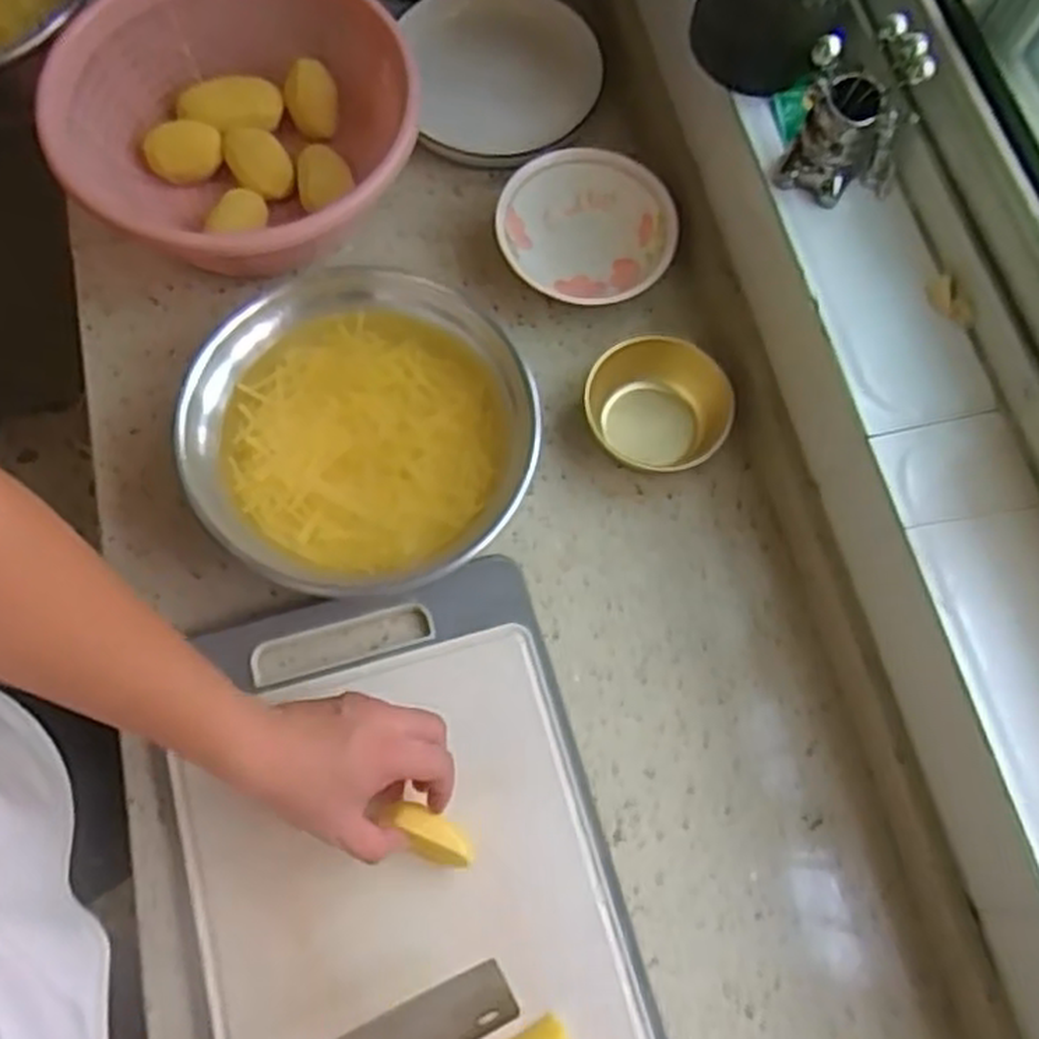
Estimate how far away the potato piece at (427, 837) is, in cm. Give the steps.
Edges: (394, 802), (466, 866)
Actual span ≈ 6.4 cm
Apparent span = √((466 - 394)² + (866 - 802)²) = 96 px
Focal length ≈ 900 px
Distance from the camera = focal length × actual span / apparent span = 900 × 6.4 / 96 = 60.0 cm
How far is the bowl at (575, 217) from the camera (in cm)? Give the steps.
Edges: (493, 227), (679, 227)
Actual span ≈ 16.0 cm
Apparent span = 679 - 493 = 186 px
Distance from the camera = focal length × actual span / apparent span = 900 × 16.0 / 186 = 77.4 cm
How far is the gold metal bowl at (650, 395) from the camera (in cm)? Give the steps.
Edges: (583, 404), (735, 404)
Actual span ≈ 12.3 cm
Apparent span = 735 - 583 = 152 px
Distance from the camera = focal length × actual span / apparent span = 900 × 12.3 / 152 = 72.8 cm
